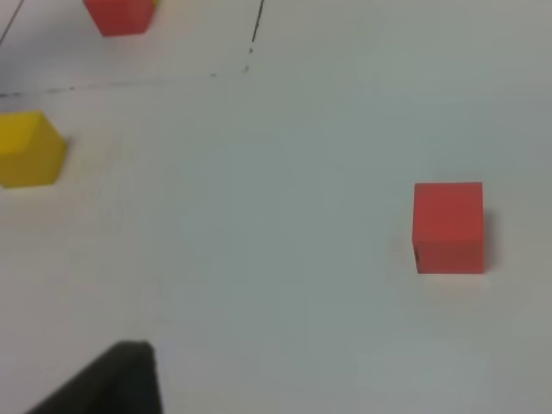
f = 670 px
**How wide does the hand have to open to take the red block at (449, 226) in centimetres? No need to be exact. Say it as you would aloud.**
four centimetres

**How far is the red block at (449, 226) from where the picture was taken in centimetres? No need to be exact. Say it as you would aloud.**
thirty-eight centimetres

**Estimate the distance between the camera and the yellow block at (27, 148). Use centimetres. No need to be exact. Say it as you would aloud.**
forty-seven centimetres

